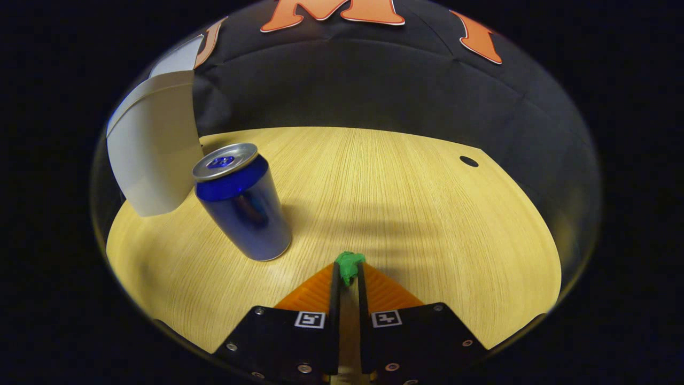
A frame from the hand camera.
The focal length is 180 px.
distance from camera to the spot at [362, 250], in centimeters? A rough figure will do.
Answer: 16 cm
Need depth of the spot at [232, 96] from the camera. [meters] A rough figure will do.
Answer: 0.33 m
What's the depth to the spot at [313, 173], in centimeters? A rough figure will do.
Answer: 26 cm
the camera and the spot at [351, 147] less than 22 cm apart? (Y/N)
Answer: N
